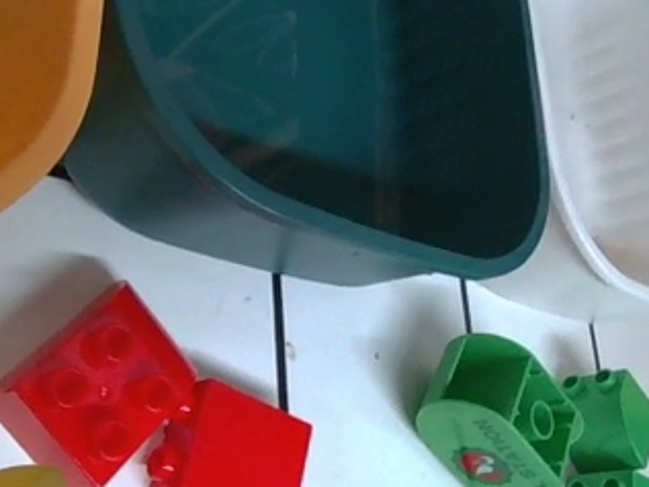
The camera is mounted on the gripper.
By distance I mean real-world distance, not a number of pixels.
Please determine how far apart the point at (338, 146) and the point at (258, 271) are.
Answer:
63 mm
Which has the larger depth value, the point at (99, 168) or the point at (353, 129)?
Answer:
The point at (353, 129)
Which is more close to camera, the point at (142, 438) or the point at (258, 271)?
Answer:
The point at (142, 438)
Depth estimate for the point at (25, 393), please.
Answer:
186 mm
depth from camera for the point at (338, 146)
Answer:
300 mm
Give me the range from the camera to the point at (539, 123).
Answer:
280 mm
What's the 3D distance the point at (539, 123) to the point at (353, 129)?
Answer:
70 mm
